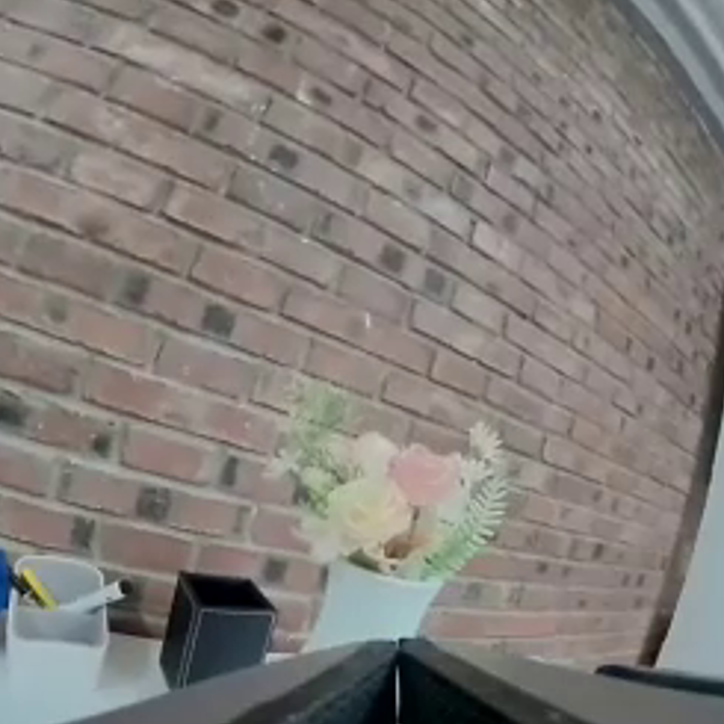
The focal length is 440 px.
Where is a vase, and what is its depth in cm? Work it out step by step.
Pixel: (367, 607)
Edge pixels: (322, 605), (421, 625)
Span in pixels = √((421 - 322)² + (625 - 605)²) = 101 px
Physical span ≈ 6.6 cm
Depth = focal length × physical span / span in pixels = 440 × 6.6 / 101 = 28.8 cm
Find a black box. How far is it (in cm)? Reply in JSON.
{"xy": [223, 619], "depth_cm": 39.4}
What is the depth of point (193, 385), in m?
0.511
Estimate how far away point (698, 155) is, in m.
1.125
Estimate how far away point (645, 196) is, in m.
0.956
